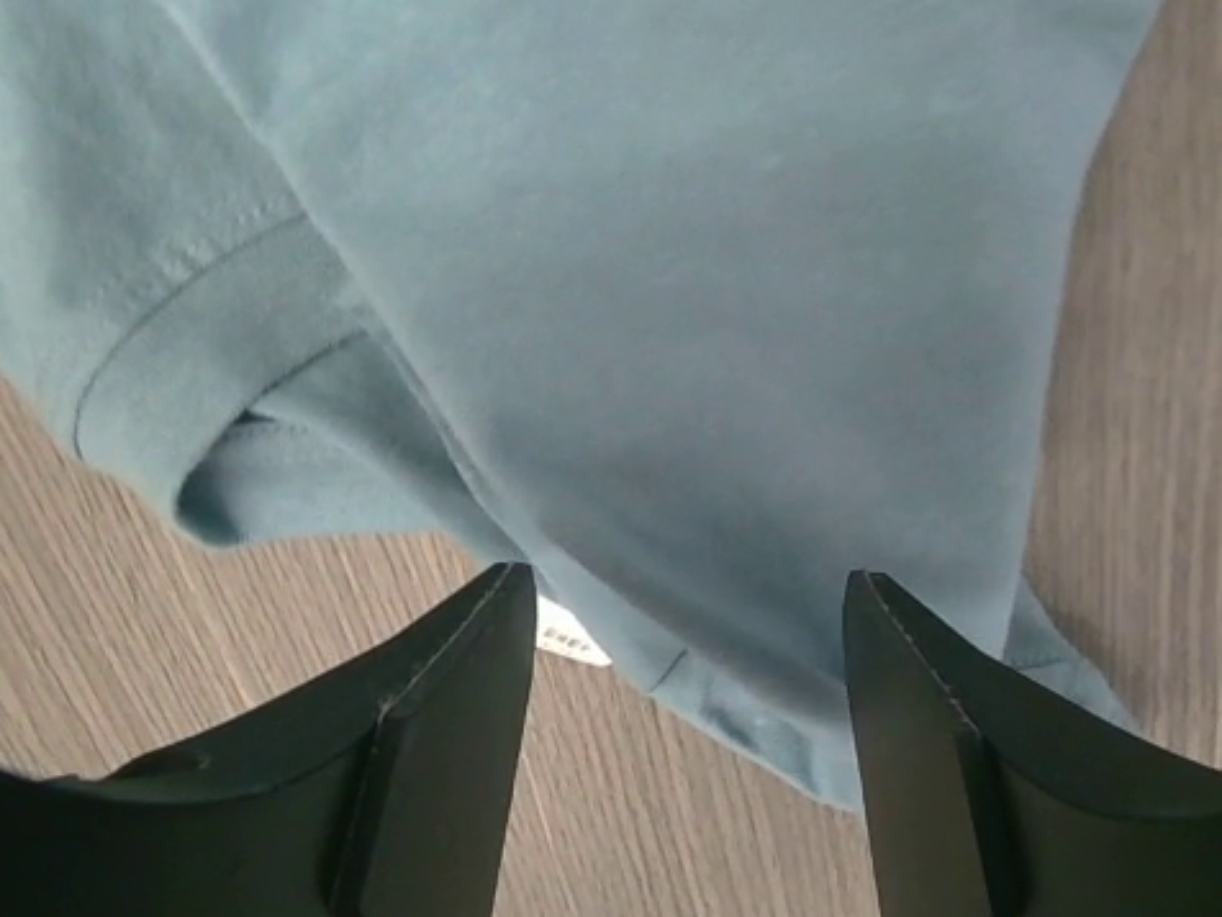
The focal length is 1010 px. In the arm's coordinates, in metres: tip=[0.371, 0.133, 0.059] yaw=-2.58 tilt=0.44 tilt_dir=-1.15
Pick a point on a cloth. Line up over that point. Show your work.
Cloth: pixel (591, 214)
Spot straight below the gripper: (678, 535)
Offset right in the picture ≈ -0.012 m
Offset up in the picture ≈ 0.051 m
Picture right, in the arm's axes = (cos(yaw), sin(yaw)) = (cos(-2.58), sin(-2.58)) = (-0.846, -0.533)
Picture up, in the arm's axes = (-sin(yaw), cos(yaw)) = (0.533, -0.846)
Move = offset right × picture right + offset up × picture up = -0.012 × (-0.846, -0.533) + 0.051 × (0.533, -0.846) = (0.037, -0.037) m
Target = tip + move = (0.371, 0.133) + (0.037, -0.037) = (0.408, 0.096) m
Distance to move = √(0.037² + (-0.037)²) = 0.052 m
Lined up before the move (within 0.02 m)? 0.052 ≥ 0.02, so no
